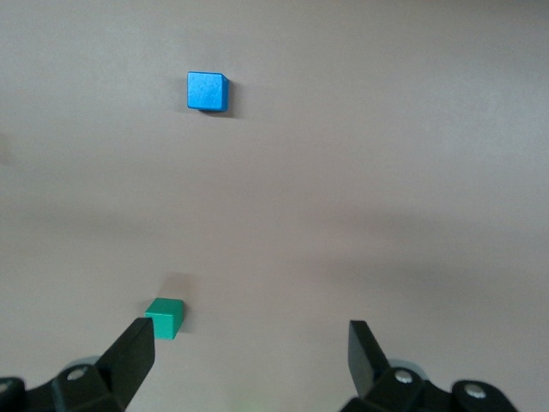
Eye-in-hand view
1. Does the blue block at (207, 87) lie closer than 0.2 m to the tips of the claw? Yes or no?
No.
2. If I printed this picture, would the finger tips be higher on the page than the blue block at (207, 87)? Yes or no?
No.
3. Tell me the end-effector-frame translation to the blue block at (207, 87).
Left 0.083 m, up 0.190 m and forward 0.323 m.
